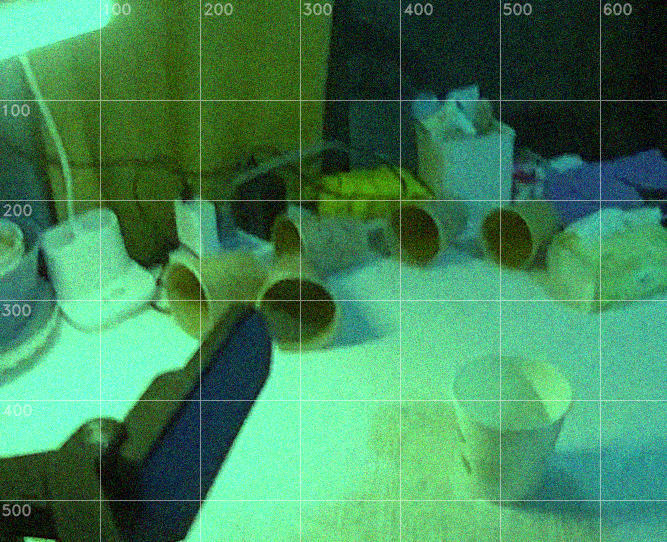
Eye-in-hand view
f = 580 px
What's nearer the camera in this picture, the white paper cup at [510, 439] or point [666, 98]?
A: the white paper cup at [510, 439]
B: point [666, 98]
A
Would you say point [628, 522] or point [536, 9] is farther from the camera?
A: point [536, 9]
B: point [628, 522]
A
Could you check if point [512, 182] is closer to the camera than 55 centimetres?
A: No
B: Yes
A
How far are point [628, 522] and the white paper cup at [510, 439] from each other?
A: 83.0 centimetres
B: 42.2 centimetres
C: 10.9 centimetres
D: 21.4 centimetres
C
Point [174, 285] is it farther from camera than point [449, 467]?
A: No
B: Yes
B
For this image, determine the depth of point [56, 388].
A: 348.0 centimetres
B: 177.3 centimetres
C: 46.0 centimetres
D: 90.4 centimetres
C
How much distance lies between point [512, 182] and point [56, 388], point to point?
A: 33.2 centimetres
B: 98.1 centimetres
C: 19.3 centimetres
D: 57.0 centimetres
D
